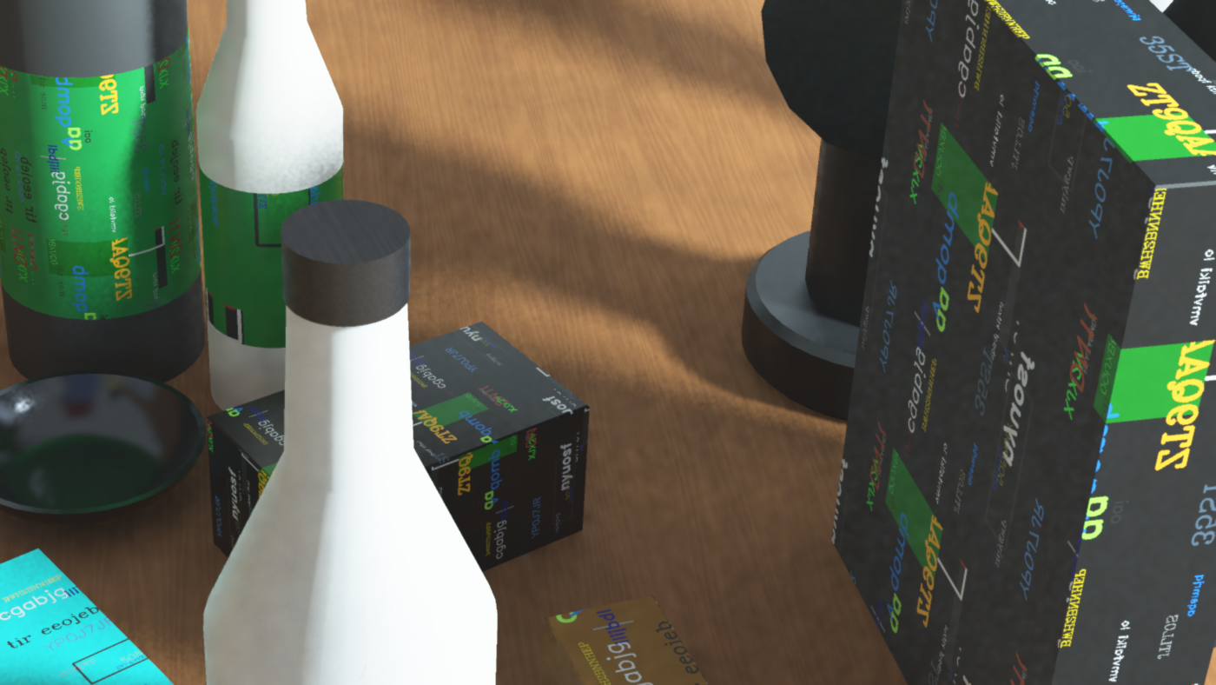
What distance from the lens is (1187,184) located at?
62.6cm

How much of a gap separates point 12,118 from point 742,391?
34.0 centimetres

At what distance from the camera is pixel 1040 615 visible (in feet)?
2.38

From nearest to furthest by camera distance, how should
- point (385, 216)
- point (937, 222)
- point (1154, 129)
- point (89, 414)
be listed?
1. point (385, 216)
2. point (1154, 129)
3. point (937, 222)
4. point (89, 414)

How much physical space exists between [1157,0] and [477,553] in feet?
1.49

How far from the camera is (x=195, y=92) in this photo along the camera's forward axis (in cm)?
124.0

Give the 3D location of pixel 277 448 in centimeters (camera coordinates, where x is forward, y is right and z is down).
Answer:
(85.4, -12.6, 4.0)

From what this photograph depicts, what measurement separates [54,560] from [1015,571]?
38.5cm

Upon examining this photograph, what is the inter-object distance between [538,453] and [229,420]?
0.12 m

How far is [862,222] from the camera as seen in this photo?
97.6cm

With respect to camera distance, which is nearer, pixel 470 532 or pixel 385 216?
pixel 385 216

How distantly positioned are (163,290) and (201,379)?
0.161 feet

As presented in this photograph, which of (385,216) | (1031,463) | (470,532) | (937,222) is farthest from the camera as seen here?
(470,532)

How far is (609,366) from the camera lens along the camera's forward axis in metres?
1.03

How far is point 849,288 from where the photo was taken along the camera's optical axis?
99.6 centimetres

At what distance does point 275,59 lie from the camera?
2.935 feet

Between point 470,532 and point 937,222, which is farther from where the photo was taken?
point 470,532

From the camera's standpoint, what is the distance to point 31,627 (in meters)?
0.81

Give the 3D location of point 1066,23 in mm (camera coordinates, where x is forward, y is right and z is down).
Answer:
(714, 146, -101)

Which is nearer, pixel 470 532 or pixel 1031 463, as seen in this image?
pixel 1031 463

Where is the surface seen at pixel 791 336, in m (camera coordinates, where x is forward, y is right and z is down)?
(0.996, 0.082, -0.003)

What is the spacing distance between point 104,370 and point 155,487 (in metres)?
0.07

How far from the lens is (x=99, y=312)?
3.164ft
